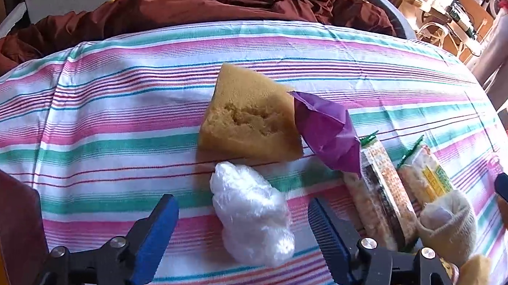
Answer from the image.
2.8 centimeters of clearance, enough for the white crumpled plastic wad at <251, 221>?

no

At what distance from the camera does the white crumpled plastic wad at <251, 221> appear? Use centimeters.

Close to 11.2 centimeters.

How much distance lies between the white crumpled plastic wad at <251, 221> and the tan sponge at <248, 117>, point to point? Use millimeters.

67 millimeters

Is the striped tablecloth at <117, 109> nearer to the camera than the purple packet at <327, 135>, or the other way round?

I'd say the purple packet.

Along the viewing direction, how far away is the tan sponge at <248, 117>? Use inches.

5.7 inches, roughly.

